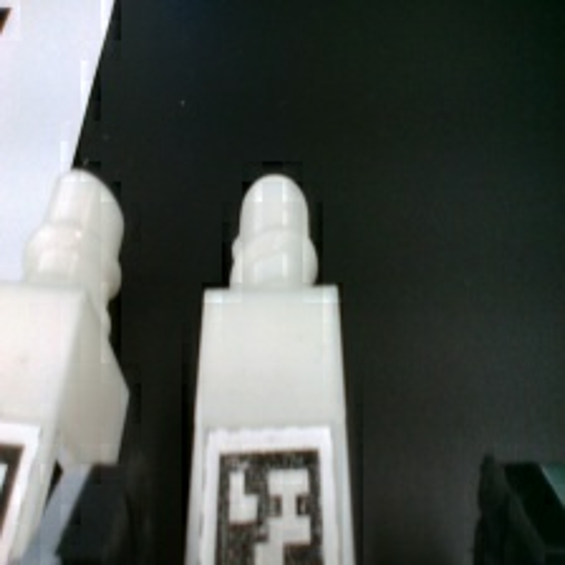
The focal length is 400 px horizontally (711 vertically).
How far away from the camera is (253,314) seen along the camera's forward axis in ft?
0.288

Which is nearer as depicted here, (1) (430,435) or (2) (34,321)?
(2) (34,321)

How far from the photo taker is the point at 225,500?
7.4cm

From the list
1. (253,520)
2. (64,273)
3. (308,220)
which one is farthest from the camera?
(308,220)

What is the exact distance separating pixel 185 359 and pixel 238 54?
8.2cm

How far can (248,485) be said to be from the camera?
74 mm

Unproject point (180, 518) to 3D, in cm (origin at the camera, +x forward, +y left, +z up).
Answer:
(10.1, 2.7, -3.4)

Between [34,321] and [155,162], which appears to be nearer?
[34,321]

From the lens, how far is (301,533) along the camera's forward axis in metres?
0.071

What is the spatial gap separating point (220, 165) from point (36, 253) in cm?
6.1

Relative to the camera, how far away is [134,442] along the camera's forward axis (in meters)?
0.108

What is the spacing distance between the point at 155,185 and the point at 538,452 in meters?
0.127

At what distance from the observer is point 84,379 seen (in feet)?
0.288

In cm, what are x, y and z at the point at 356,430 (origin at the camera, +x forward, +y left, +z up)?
(10.9, -1.9, -2.3)

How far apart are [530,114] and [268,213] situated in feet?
0.356

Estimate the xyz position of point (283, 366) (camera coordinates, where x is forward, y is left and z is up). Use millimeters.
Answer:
(83, 1, -10)

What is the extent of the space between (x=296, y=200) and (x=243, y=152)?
1.57 inches

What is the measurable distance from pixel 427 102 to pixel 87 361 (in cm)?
12.8

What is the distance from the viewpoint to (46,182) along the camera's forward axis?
0.458 feet

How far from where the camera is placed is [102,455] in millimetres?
96

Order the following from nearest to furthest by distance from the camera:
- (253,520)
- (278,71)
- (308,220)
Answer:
(253,520)
(308,220)
(278,71)

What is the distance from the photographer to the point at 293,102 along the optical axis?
0.155m

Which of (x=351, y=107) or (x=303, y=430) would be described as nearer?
(x=303, y=430)
